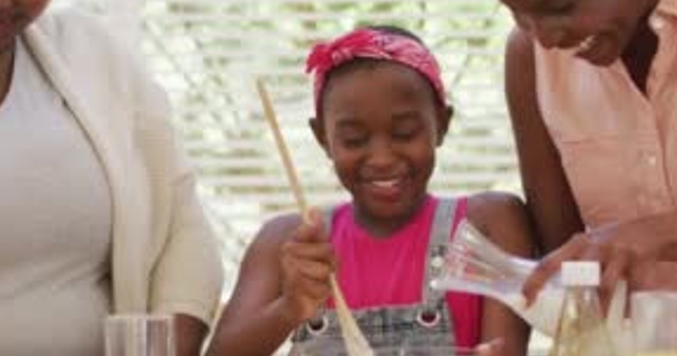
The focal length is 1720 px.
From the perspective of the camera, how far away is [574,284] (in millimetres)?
1537

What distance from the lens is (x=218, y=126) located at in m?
4.29

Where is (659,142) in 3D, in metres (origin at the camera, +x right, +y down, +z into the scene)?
(0.38, -0.04, 2.03)

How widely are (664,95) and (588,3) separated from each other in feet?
0.76

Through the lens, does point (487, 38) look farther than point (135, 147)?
Yes

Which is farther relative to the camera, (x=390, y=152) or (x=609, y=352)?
(x=390, y=152)

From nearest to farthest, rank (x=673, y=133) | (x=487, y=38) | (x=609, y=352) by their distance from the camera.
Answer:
(x=609, y=352) < (x=673, y=133) < (x=487, y=38)

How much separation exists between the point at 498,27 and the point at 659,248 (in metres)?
2.64

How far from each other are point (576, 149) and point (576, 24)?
259mm

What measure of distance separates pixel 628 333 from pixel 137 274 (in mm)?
734

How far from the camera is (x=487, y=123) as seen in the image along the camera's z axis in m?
4.32

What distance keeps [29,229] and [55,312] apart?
10cm

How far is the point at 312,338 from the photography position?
82.0 inches

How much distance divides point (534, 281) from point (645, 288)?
18.6 inches

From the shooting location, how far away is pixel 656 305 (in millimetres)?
1527

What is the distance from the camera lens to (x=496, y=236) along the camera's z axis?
2.17m

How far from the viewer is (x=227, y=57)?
169 inches

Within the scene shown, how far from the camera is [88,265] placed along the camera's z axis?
214 cm

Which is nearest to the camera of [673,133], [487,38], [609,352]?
[609,352]

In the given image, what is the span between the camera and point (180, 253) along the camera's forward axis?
221cm

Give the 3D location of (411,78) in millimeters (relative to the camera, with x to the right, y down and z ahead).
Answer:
(94, -127, 2198)

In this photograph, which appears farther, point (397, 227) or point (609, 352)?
point (397, 227)

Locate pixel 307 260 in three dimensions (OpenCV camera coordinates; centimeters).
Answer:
(-3, 9, 183)
